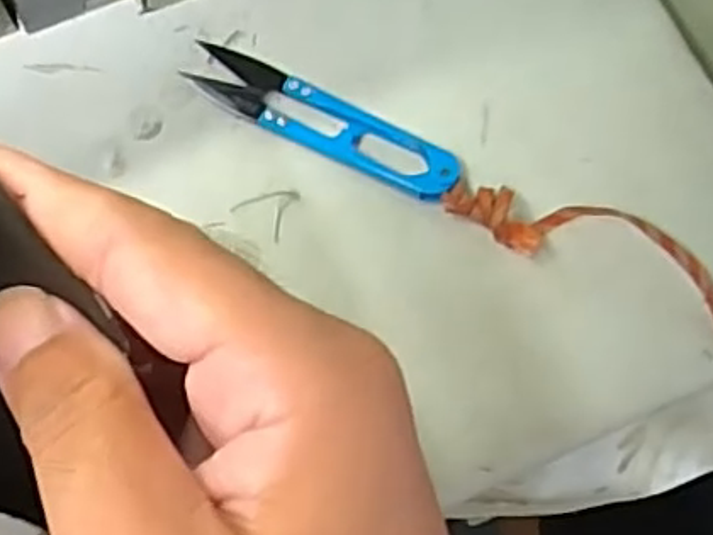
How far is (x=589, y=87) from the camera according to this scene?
1.129ft

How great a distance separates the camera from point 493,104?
13.56 inches

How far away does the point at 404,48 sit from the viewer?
1.154 ft

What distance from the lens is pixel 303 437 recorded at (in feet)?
0.520

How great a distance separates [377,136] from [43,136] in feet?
0.378

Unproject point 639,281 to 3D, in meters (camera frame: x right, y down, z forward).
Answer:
(0.089, 0.004, 0.318)

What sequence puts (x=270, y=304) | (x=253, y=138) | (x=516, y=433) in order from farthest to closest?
(x=253, y=138) > (x=516, y=433) > (x=270, y=304)

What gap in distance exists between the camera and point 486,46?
35.2cm

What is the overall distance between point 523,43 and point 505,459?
144 mm

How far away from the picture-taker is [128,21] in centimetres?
35.6

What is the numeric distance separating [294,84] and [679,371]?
0.157 metres

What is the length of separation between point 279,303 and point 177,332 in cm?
1.8

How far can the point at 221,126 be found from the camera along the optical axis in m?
0.340

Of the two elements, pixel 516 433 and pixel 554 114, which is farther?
pixel 554 114

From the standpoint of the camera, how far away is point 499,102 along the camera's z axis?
0.345 metres

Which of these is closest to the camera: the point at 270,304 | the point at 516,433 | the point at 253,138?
the point at 270,304

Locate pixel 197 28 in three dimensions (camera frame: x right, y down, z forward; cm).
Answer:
(-5.7, -8.5, 35.4)

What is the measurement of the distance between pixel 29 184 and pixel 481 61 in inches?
8.14

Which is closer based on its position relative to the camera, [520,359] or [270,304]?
[270,304]

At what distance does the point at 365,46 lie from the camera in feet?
1.154

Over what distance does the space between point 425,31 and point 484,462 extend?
15.2cm

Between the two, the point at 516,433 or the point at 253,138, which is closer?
the point at 516,433

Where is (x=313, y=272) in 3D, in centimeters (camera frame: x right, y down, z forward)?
(-1.4, 0.2, 32.1)
